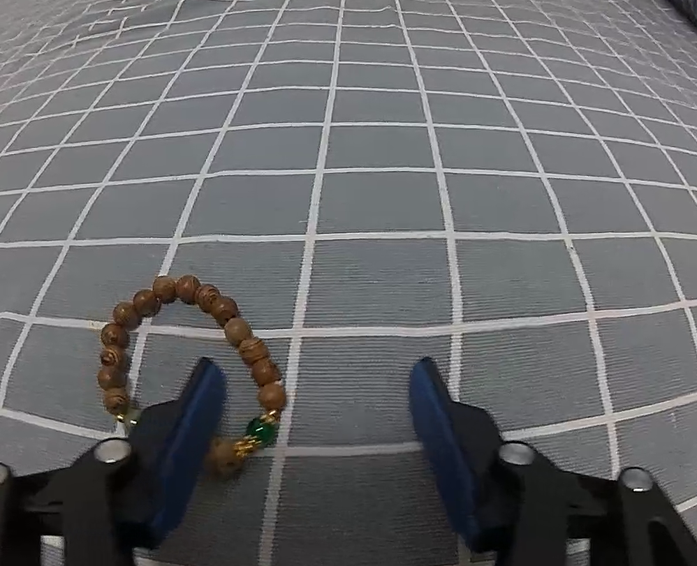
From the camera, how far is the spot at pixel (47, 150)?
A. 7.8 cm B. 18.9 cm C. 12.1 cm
B
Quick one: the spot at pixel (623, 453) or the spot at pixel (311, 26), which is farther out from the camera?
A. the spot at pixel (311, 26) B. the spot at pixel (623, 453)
A
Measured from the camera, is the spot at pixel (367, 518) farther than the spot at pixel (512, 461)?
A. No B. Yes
B
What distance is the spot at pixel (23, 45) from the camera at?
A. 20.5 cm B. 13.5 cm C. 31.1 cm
C
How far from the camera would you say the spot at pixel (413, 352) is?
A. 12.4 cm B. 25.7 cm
A
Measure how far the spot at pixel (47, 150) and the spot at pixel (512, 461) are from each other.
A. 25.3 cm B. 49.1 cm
A
